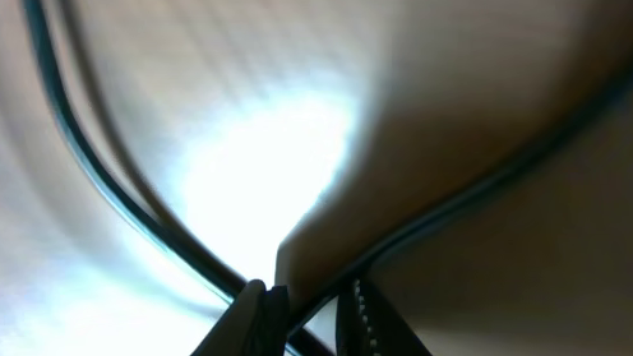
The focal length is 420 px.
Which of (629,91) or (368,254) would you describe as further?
(368,254)

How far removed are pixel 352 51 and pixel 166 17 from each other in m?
0.042

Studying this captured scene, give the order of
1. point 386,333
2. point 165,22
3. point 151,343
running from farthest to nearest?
point 151,343
point 165,22
point 386,333

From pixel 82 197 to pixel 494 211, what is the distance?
3.97 inches

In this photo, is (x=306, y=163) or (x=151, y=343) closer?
(x=306, y=163)

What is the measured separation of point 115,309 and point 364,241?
7.6 cm

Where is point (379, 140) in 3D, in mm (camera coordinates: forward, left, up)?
(87, -13, 8)

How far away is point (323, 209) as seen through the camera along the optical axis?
93mm

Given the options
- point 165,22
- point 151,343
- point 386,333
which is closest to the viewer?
point 386,333

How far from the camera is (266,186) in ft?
0.316

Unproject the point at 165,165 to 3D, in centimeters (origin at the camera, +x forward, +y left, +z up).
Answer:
(10.1, 3.7, 0.3)

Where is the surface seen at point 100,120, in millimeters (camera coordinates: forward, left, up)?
(102, 54, 14)

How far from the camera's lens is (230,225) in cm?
10.1

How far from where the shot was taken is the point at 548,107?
77 millimetres

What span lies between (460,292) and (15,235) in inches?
4.80

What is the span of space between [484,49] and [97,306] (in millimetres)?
121

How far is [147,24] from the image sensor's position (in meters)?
0.091

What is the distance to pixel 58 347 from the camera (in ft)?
0.426

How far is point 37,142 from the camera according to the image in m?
0.108

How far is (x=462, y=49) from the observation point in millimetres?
77

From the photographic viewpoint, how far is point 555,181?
81 millimetres

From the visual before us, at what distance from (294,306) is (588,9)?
87 millimetres
